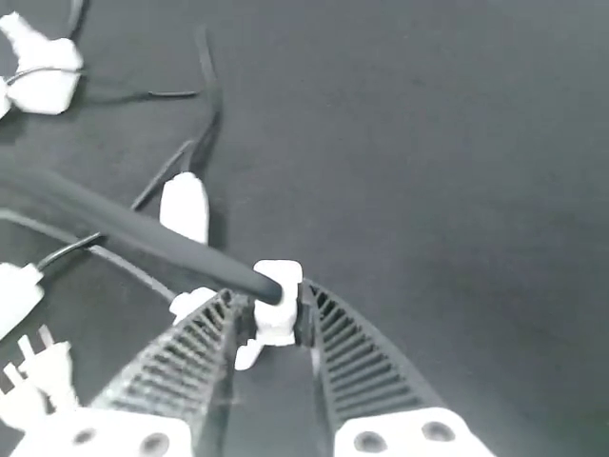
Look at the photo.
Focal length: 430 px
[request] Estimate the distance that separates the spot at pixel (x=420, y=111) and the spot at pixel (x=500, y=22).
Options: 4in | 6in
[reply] 4in
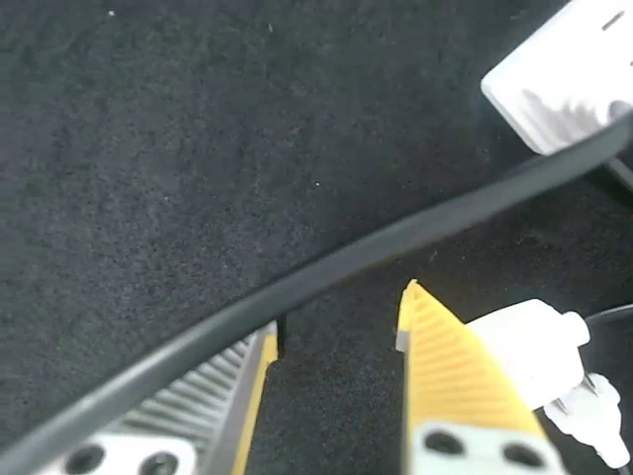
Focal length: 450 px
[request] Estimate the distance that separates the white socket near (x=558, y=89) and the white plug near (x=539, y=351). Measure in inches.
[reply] 3in.
